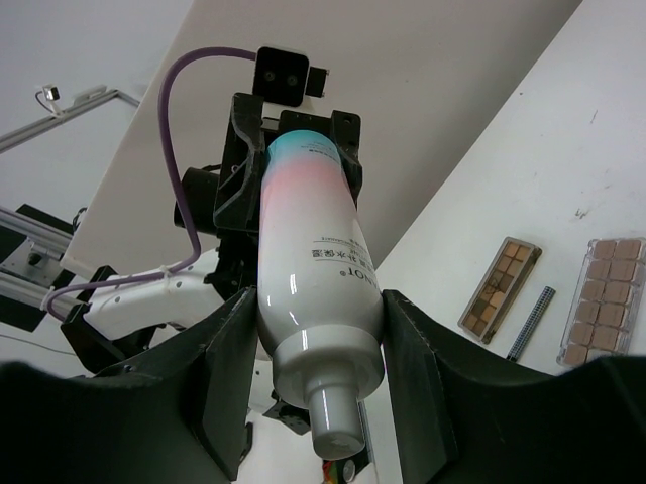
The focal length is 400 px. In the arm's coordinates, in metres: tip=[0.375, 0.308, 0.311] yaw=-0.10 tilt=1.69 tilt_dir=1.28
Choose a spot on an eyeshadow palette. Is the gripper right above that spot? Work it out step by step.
Eyeshadow palette: pixel (604, 310)
Going straight down, the gripper lands: right of the image
Gap right in the image ≈ 0.008 m (measured in the arm's xy plane; from this camera angle, the point appears left of the landing spot)
Gap up in the image ≈ 0.142 m
Image right, in the arm's axes = (cos(yaw), sin(yaw)) = (cos(-0.10), sin(-0.10)) = (0.995, -0.100)
Image up, in the arm's axes = (-sin(yaw), cos(yaw)) = (0.100, 0.995)
Move = gap right * image right + gap up * image up = 0.008 * (0.995, -0.100) + 0.142 * (0.100, 0.995) = (0.022, 0.140) m
New position = tip + move = (0.375, 0.308) + (0.022, 0.140) = (0.397, 0.448) m
Distance to move = sqrt(0.022^2 + 0.140^2) = 0.142 m
Lined up (within 0.02 m)? 0.142 >= 0.02, so no
